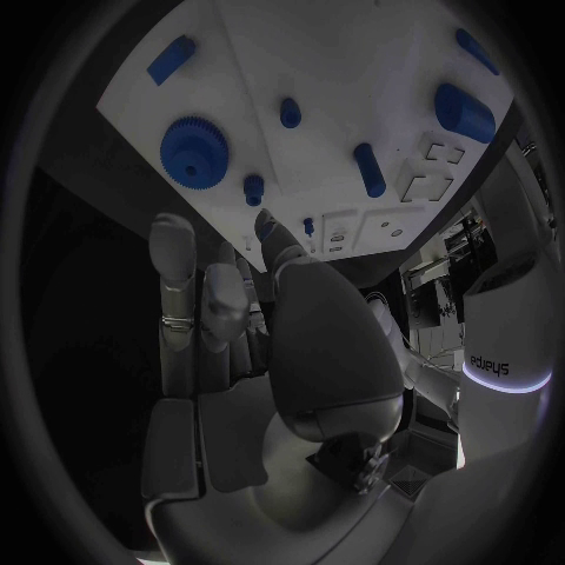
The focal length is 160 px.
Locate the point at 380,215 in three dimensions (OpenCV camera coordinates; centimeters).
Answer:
(15.5, -8.0, 20.2)

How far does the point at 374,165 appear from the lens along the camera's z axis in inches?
3.96

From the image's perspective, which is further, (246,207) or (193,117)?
(246,207)

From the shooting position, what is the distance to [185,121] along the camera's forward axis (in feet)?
0.28

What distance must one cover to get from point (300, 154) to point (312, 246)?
0.17 metres

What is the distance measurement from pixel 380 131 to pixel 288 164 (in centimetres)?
8.5

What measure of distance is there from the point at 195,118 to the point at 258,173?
0.08 m

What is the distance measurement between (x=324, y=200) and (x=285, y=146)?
0.314ft

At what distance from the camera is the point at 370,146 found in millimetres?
106

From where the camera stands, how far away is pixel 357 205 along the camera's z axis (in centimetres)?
19.6

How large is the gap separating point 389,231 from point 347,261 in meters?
0.15

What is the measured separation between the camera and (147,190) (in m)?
0.14

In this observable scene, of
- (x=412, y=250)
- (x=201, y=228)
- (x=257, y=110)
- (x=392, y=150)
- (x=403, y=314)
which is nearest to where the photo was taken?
(x=257, y=110)

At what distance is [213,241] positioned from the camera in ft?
0.87

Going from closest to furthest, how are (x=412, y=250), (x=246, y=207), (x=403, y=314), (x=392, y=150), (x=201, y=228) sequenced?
(x=392, y=150) < (x=246, y=207) < (x=201, y=228) < (x=412, y=250) < (x=403, y=314)

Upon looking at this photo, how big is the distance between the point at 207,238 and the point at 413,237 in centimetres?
41.7

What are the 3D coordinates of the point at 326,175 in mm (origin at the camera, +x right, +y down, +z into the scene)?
(48, -84, 139)

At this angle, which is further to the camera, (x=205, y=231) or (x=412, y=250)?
(x=412, y=250)

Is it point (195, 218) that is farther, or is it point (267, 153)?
point (195, 218)

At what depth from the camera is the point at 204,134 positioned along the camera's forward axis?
9.5 cm

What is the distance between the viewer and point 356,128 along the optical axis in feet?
0.31

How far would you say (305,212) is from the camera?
21.1cm

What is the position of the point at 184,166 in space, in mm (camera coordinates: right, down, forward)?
(-79, -78, 105)
